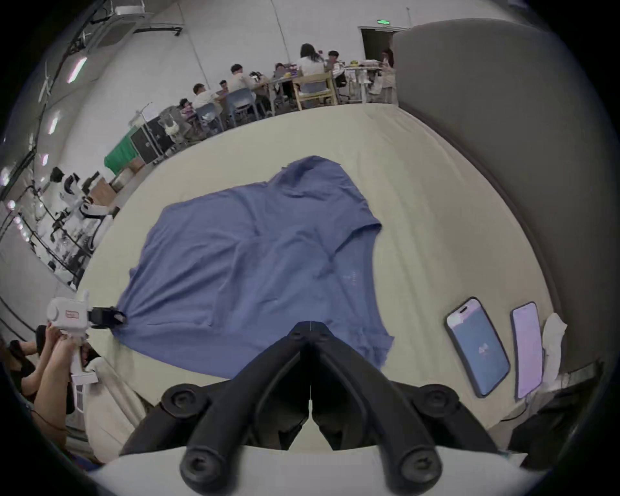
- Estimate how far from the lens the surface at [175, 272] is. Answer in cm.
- The surface at [175, 272] sits 34.9 cm from the camera.
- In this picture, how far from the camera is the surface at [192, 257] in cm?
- The range from the camera to the surface at [192, 257] is 37.0 cm.
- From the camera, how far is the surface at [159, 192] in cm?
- The surface at [159, 192] is at a depth of 70.9 cm.
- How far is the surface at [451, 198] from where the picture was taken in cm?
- The camera is separated from the surface at [451, 198] by 33.5 cm.
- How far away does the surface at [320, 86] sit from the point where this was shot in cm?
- The camera is separated from the surface at [320, 86] by 189.8 cm.
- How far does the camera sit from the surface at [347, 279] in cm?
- The depth of the surface at [347, 279] is 27.9 cm.
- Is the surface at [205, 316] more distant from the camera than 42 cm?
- no
